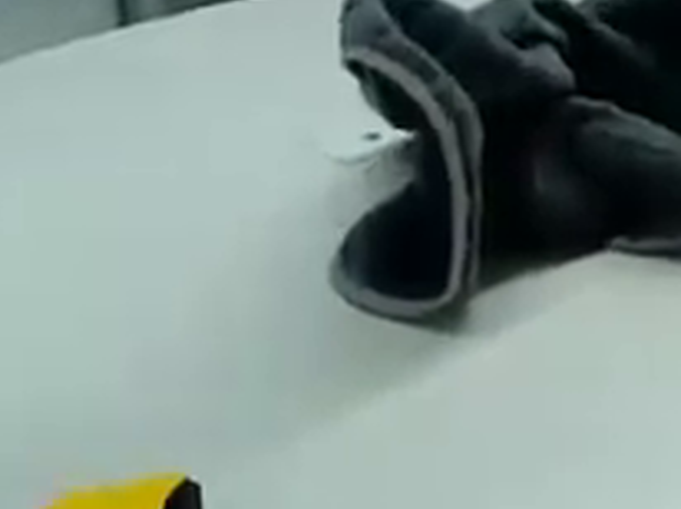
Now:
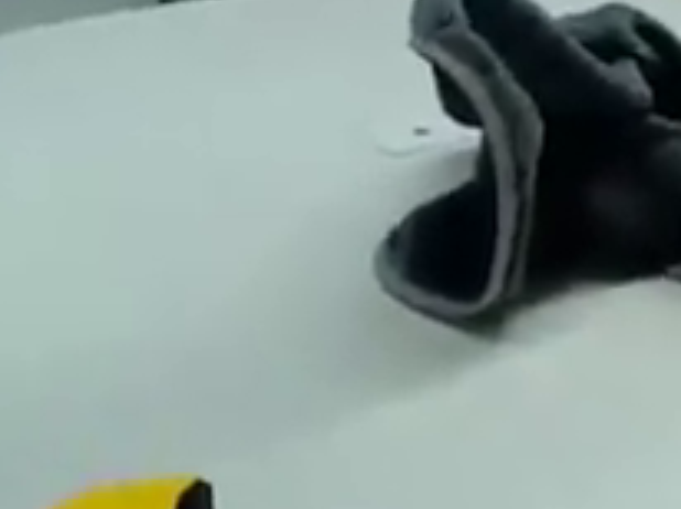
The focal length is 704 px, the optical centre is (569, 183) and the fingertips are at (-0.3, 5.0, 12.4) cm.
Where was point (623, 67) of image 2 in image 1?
[541, 52]
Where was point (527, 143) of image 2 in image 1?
[471, 140]
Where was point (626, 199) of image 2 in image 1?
[563, 181]
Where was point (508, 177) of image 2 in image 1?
[459, 175]
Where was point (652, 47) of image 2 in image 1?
[562, 29]
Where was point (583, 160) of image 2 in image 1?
[519, 148]
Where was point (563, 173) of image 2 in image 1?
[503, 163]
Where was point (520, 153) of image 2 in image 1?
[467, 150]
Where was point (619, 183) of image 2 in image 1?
[555, 166]
